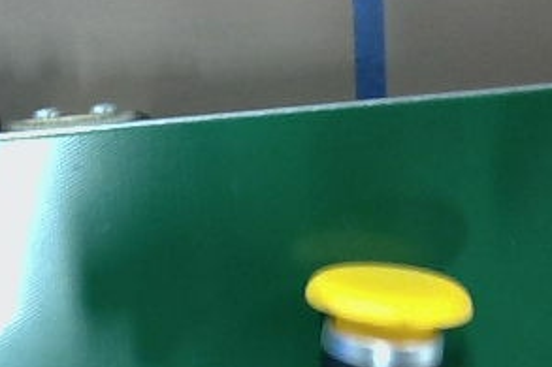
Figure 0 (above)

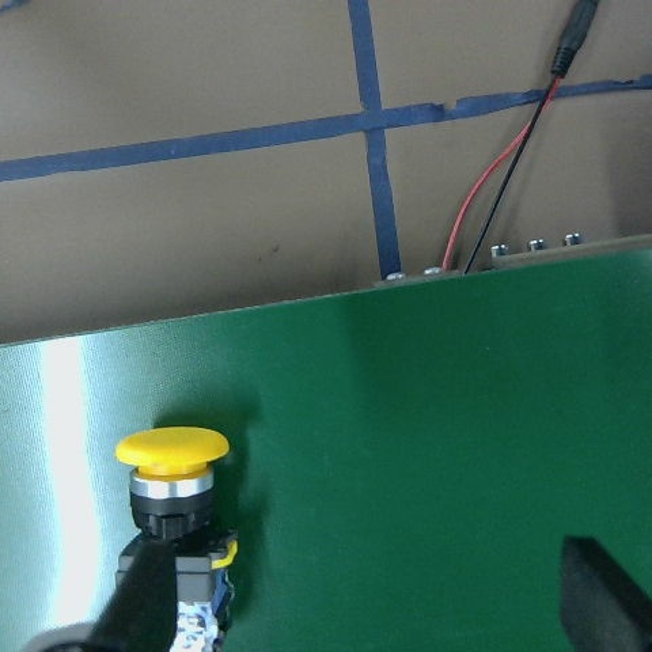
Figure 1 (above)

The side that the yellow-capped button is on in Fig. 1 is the left.
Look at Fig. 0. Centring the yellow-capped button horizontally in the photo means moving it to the left.
